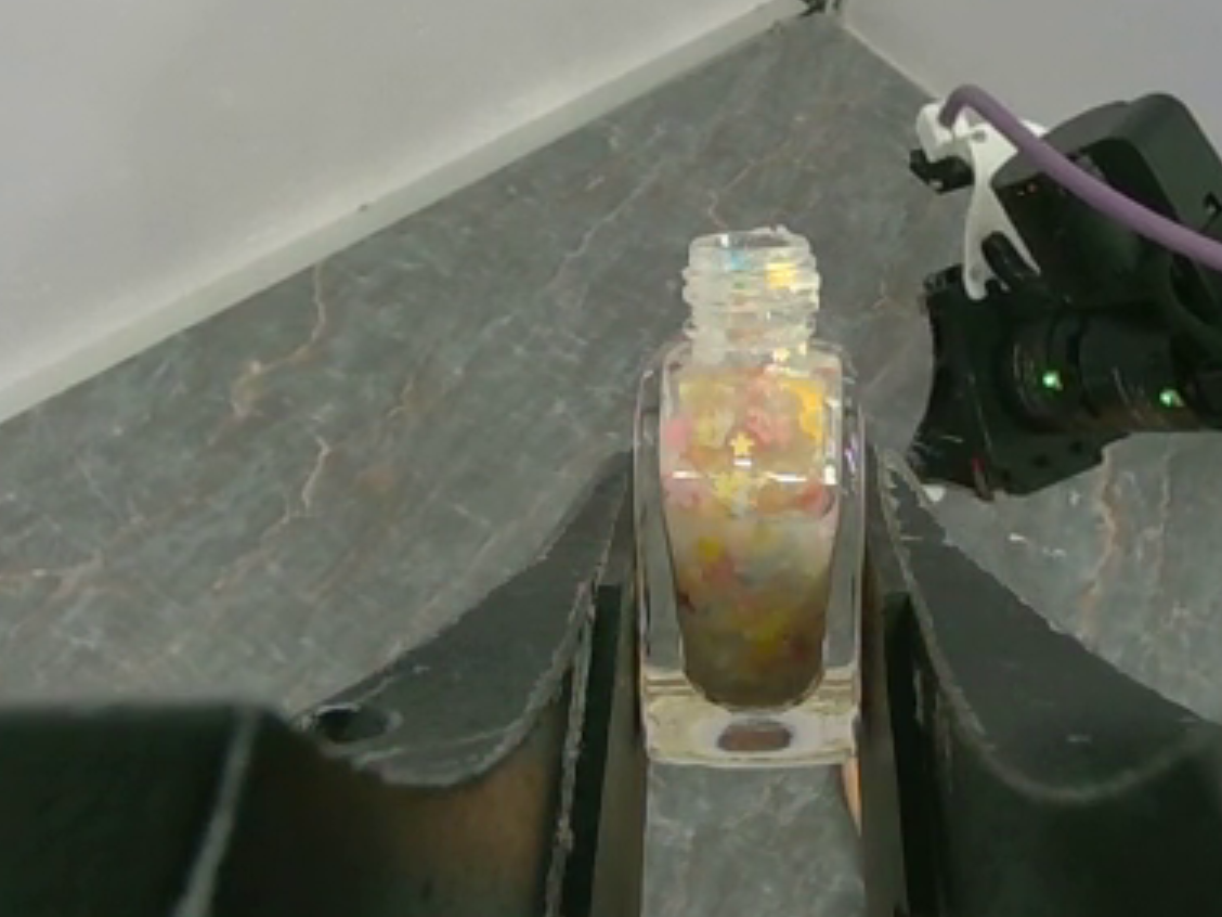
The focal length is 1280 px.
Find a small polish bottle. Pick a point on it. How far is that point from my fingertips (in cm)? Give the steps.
Where the fingertips would meet: pixel (761, 479), depth ≈ 14.9 cm
Small polish bottle: pixel (745, 421), depth ≈ 11.1 cm
Ahead = object depth - fingertip depth = 11.1 - 14.9 = -3.8 cm
Right of the fingertips ≈ -0.1 cm
Down from the fingertips ≈ -1.0 cm
Straight-line distance = sqrt(ahead^2 + right^2 + down^2) = sqrt((-3.8)^2 + (-0.1)^2 + (-1.0)^2) = 3.9 cm
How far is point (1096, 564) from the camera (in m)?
0.692
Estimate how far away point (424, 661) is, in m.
0.092
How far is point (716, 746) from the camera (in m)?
0.115
